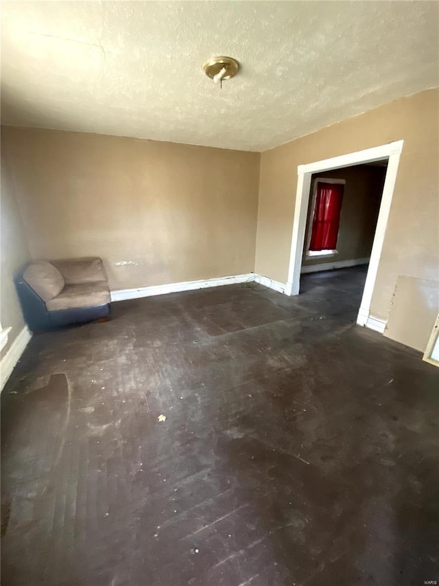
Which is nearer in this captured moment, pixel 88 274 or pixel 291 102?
pixel 291 102

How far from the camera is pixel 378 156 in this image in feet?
8.95

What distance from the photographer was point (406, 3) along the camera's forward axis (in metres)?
1.29

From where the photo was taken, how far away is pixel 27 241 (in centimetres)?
326

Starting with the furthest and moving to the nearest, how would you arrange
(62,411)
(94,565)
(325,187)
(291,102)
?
(325,187) > (291,102) > (62,411) > (94,565)

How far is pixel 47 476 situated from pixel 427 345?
3.26m

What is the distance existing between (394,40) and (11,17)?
7.29 feet

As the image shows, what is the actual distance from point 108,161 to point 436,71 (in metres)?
3.57

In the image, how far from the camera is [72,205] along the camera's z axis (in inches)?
134

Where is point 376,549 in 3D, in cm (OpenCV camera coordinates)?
(70, 114, 112)

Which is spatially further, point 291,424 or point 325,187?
point 325,187

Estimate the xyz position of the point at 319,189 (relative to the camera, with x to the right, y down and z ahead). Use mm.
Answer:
(2162, -2213, 5387)

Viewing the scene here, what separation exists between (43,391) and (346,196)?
648 centimetres

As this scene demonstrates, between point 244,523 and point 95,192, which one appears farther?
point 95,192

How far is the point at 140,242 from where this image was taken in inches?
155

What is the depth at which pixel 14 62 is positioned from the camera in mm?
1736

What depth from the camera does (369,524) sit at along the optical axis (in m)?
1.21

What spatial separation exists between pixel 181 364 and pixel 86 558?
142 cm

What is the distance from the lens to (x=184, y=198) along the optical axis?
405cm

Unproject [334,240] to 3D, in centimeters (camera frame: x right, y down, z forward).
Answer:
(271, -123, 591)

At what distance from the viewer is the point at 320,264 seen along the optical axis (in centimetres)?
592

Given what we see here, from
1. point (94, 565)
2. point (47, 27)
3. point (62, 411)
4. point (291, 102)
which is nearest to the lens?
point (94, 565)

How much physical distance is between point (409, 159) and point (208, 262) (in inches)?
119
